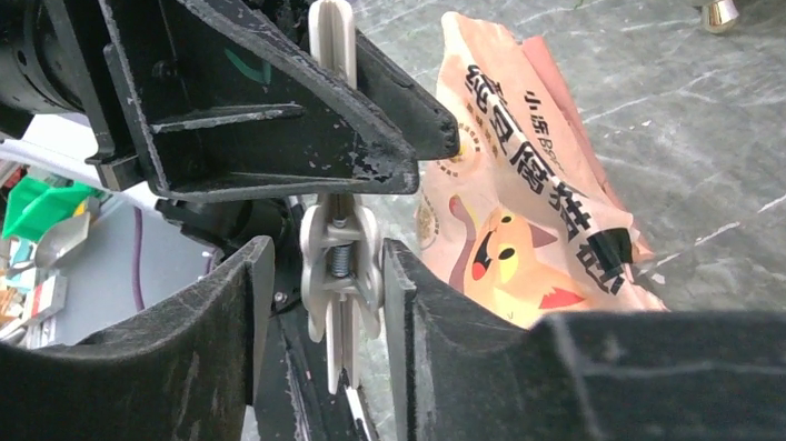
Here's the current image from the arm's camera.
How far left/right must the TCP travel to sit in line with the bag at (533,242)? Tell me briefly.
For the bag: 11.2 cm right.
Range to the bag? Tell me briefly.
Looks like 27.6 cm.
